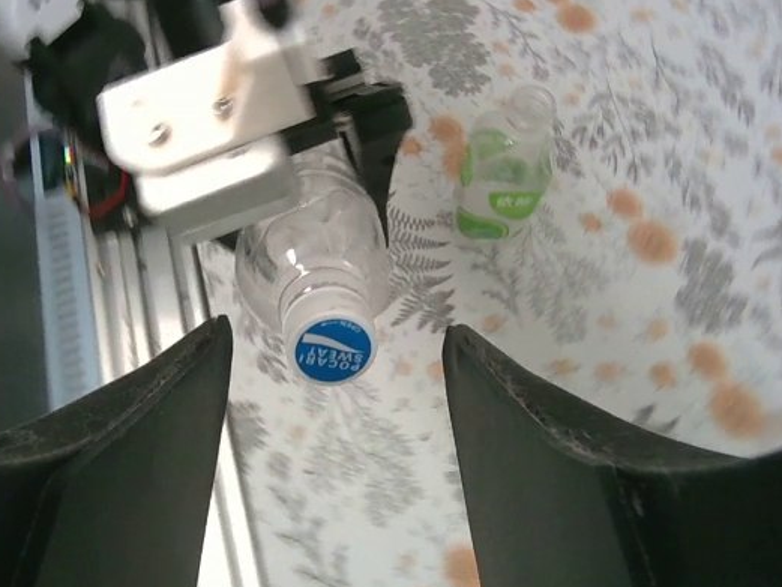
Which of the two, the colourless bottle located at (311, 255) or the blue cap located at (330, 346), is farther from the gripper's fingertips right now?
colourless bottle

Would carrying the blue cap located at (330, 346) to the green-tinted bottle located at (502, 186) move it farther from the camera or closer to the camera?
farther

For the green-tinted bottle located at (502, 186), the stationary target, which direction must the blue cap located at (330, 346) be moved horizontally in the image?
right

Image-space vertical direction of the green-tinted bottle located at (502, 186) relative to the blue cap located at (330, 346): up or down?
up

